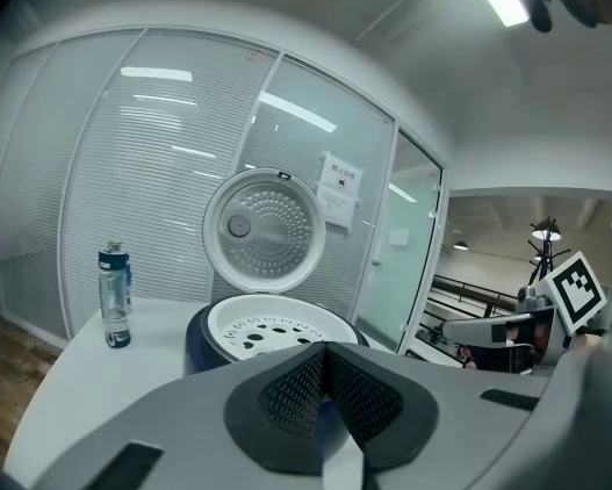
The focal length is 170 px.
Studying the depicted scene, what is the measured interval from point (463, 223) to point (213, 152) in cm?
571.0

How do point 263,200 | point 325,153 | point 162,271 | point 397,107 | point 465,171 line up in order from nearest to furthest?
1. point 263,200
2. point 162,271
3. point 325,153
4. point 397,107
5. point 465,171

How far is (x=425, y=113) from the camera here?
57.08 inches

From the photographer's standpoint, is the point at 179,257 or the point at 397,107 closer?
the point at 179,257

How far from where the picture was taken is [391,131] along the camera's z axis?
1.320 m

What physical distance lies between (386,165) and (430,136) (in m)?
0.892

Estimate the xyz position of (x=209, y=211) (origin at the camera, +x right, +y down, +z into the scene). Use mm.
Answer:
(-177, -61, 304)

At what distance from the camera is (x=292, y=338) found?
0.279 meters

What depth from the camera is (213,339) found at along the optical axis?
184mm

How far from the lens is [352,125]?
118.0 centimetres

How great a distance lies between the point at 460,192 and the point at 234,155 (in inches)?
93.89

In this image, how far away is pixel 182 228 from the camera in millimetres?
885

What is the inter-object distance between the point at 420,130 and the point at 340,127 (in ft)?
3.416

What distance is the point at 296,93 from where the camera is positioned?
100.9 centimetres

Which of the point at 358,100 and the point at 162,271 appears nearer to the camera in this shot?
the point at 162,271

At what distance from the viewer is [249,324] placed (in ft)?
0.941

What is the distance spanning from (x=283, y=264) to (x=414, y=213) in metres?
1.824

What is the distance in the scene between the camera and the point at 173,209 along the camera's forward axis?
0.855 meters

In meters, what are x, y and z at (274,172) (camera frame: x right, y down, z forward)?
(-0.067, -0.153, 0.358)

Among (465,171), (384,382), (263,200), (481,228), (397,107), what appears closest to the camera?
(384,382)

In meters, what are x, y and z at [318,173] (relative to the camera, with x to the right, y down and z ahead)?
(0.080, -0.481, 1.138)

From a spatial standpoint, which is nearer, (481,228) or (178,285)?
(178,285)

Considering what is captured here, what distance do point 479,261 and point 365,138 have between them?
503.8 cm
